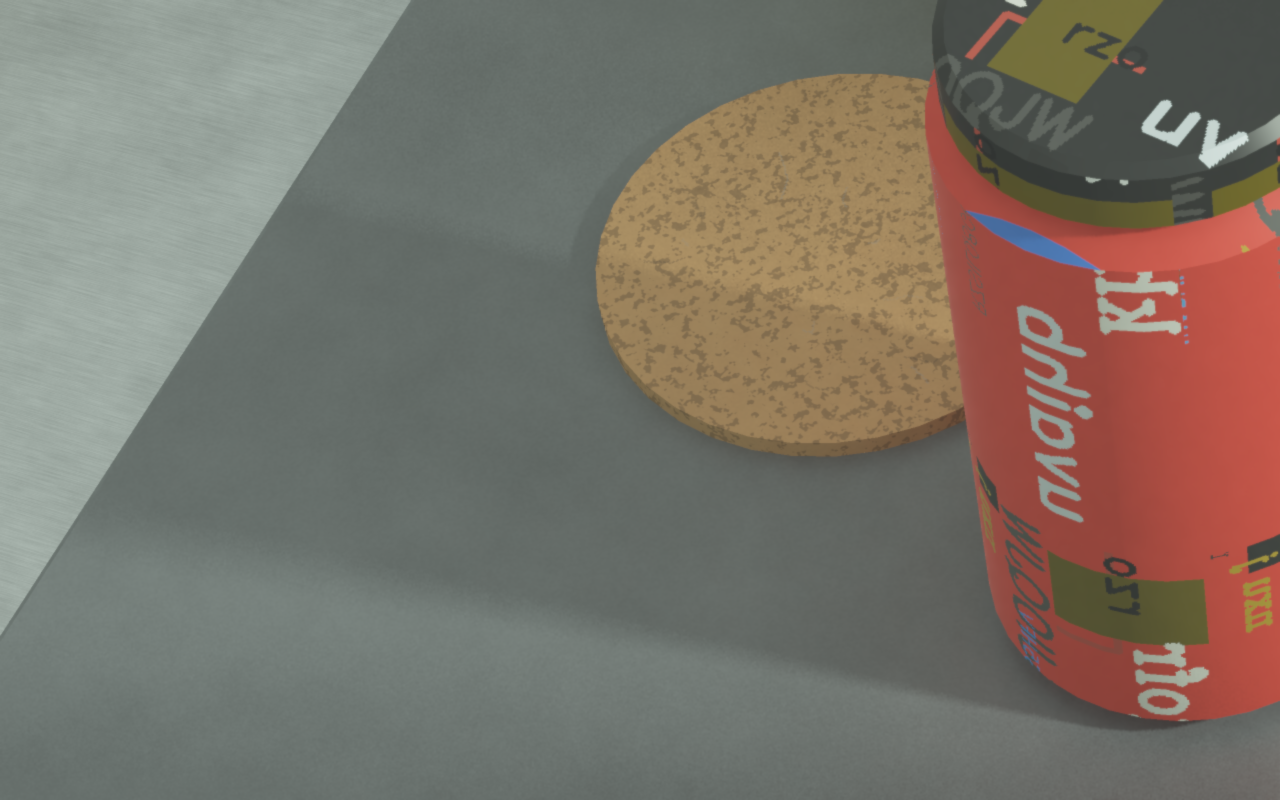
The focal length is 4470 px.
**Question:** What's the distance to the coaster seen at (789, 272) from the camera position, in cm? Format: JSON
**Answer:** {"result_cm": 85.6}

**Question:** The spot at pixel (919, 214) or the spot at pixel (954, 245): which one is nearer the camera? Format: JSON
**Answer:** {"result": "spot at pixel (954, 245)"}

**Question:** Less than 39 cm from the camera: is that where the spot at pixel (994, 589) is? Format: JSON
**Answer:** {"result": false}

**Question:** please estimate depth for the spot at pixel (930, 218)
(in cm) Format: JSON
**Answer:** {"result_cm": 86.0}

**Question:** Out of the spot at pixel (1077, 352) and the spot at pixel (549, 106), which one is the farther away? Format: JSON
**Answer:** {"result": "spot at pixel (549, 106)"}

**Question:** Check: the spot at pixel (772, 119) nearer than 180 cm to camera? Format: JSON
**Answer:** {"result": true}

